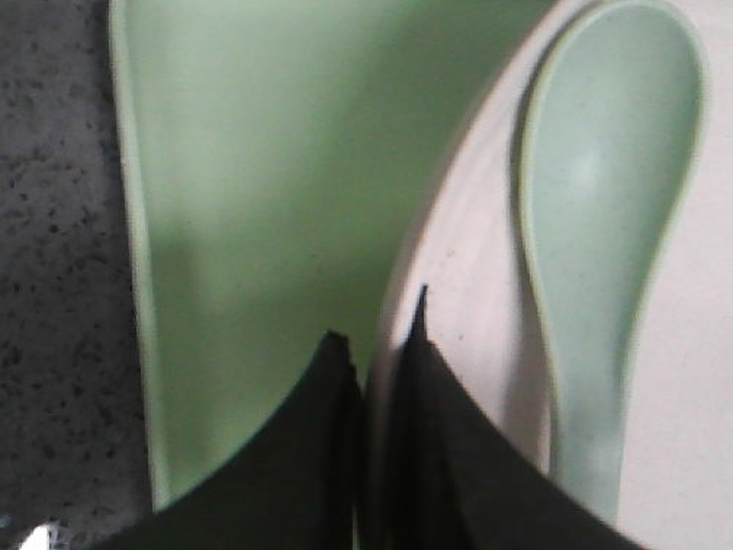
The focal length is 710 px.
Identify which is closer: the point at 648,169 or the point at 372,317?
the point at 648,169

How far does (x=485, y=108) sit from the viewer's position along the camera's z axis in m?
0.13

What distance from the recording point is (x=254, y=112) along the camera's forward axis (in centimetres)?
19.2

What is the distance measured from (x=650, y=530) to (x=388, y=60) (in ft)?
0.49

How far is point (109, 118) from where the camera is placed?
17.3 centimetres

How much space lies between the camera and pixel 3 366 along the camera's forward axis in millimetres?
158

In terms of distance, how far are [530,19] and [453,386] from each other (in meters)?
0.20

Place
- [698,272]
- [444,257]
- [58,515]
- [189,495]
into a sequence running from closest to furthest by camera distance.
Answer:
[189,495], [444,257], [58,515], [698,272]

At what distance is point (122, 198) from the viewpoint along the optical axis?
0.17 metres

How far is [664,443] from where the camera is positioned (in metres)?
0.18

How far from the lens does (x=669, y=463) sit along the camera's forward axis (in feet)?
0.61

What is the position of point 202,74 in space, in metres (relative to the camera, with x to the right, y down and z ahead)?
(-0.043, -0.052, 0.183)

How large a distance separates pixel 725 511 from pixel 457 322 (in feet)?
0.36

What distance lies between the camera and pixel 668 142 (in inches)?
6.56

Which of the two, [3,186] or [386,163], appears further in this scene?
[386,163]

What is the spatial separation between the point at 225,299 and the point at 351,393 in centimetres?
8.1

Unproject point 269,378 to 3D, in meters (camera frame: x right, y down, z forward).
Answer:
(-0.025, 0.027, 0.190)

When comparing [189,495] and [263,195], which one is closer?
[189,495]

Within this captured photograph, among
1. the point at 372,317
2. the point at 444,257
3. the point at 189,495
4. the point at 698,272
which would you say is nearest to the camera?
the point at 189,495

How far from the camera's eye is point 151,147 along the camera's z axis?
17.1 centimetres

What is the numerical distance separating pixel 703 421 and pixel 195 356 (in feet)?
0.43

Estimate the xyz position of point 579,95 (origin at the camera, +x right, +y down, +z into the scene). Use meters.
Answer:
(0.047, -0.039, 0.152)
